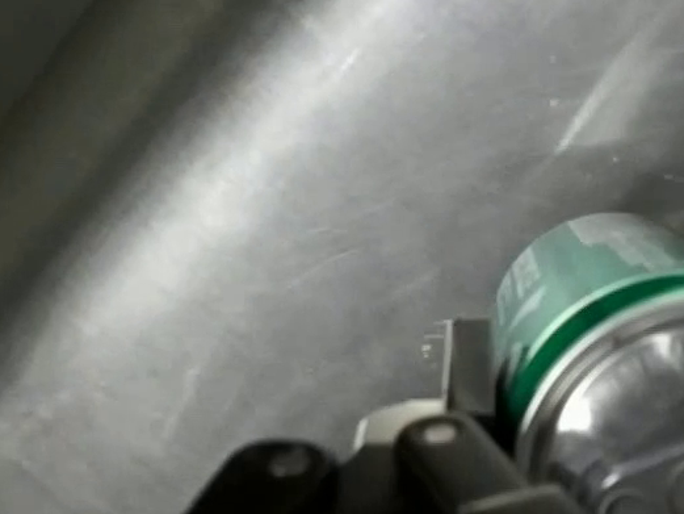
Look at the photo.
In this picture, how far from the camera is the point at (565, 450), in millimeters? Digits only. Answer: 137
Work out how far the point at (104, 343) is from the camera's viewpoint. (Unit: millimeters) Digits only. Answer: 291
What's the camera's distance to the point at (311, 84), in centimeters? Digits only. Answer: 25.5
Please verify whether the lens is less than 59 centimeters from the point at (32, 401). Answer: Yes.
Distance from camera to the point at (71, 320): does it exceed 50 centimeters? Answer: No.
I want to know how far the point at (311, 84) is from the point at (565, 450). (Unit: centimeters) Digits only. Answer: 14.4
